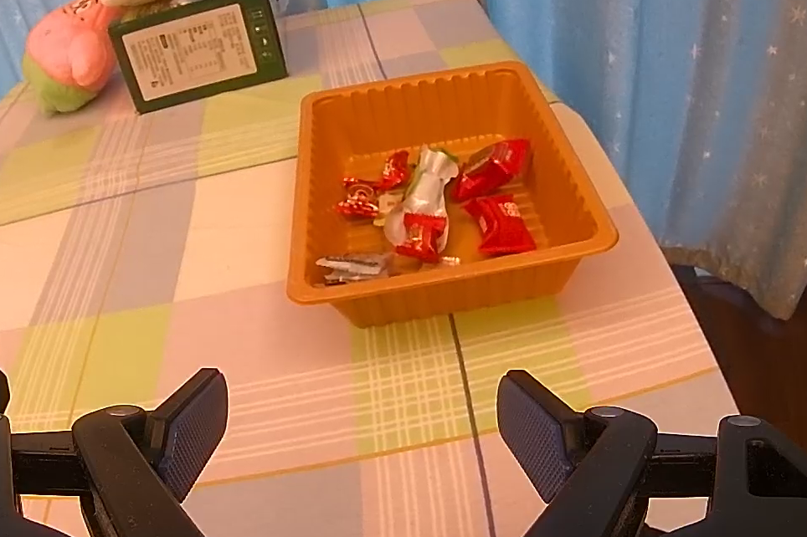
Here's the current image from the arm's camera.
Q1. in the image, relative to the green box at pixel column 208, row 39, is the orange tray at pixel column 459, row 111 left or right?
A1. right

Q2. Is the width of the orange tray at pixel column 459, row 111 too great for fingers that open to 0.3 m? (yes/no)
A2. no

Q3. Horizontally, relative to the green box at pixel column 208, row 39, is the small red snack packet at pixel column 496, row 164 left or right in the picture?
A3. right

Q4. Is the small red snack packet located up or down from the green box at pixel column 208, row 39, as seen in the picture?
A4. down

